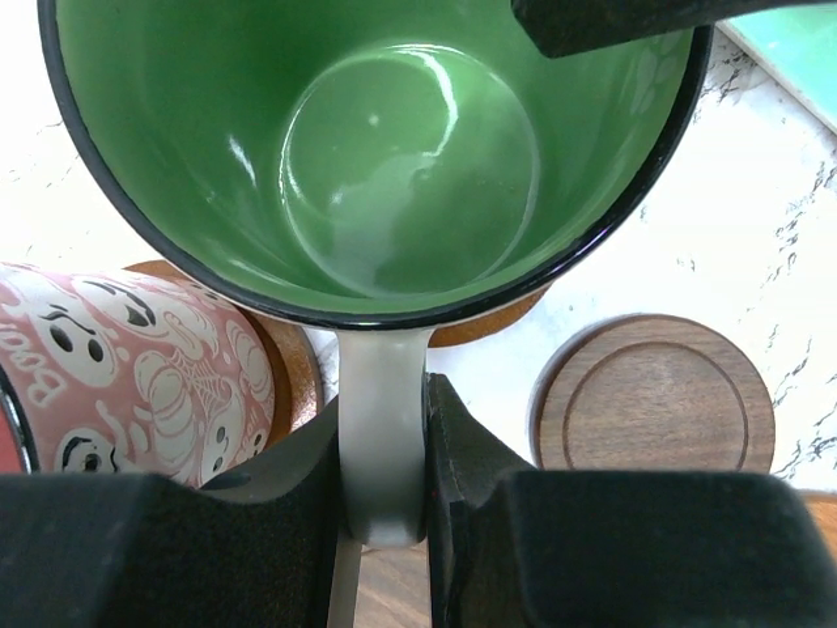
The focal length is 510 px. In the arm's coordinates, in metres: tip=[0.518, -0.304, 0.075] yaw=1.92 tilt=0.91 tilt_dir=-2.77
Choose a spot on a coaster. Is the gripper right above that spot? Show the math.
Coaster: pixel (651, 391)
Going straight down, the gripper lands at: (398, 384)
Error right in the picture ~ 0.092 m
Error up in the picture ~ -0.007 m
Picture right, in the arm's axes = (cos(yaw), sin(yaw)) = (cos(1.92), sin(1.92)) = (-0.342, 0.940)
Picture up, in the arm's axes = (-sin(yaw), cos(yaw)) = (-0.940, -0.342)
Move = error right * picture right + error up * picture up = 0.092 * (-0.342, 0.940) + (-0.007) * (-0.940, -0.342) = (-0.025, 0.089) m
Target = tip + move = (0.518, -0.304) + (-0.025, 0.089) = (0.493, -0.215) m
Length of the move = sqrt((-0.025)**2 + 0.089**2) = 0.092 m
Lined up (within 0.02 m)? 0.092 >= 0.02, so no
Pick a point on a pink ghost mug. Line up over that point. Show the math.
Pink ghost mug: pixel (135, 373)
Going straight down, the gripper lands at: (398, 384)
Error right in the picture ~ -0.050 m
Error up in the picture ~ 0.006 m
Picture right, in the arm's axes = (cos(yaw), sin(yaw)) = (cos(1.92), sin(1.92)) = (-0.342, 0.940)
Picture up, in the arm's axes = (-sin(yaw), cos(yaw)) = (-0.940, -0.342)
Move = error right * picture right + error up * picture up = -0.050 * (-0.342, 0.940) + 0.006 * (-0.940, -0.342) = (0.011, -0.049) m
Target = tip + move = (0.518, -0.304) + (0.011, -0.049) = (0.529, -0.353) m
Length of the move = sqrt(0.011**2 + (-0.049)**2) = 0.050 m
Lined up before the move (within 0.02 m)? 0.050 >= 0.02, so no
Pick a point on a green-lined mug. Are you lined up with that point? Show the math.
Green-lined mug: pixel (373, 170)
Going straight down, the gripper lands at: (398, 384)
Error right in the picture ~ -0.008 m
Error up in the picture ~ 0.068 m
Picture right, in the arm's axes = (cos(yaw), sin(yaw)) = (cos(1.92), sin(1.92)) = (-0.342, 0.940)
Picture up, in the arm's axes = (-sin(yaw), cos(yaw)) = (-0.940, -0.342)
Move = error right * picture right + error up * picture up = -0.008 * (-0.342, 0.940) + 0.068 * (-0.940, -0.342) = (-0.061, -0.031) m
Target = tip + move = (0.518, -0.304) + (-0.061, -0.031) = (0.457, -0.335) m
Length of the move = sqrt((-0.061)**2 + (-0.031)**2) = 0.068 m
Lined up (within 0.02 m)? 0.068 >= 0.02, so no
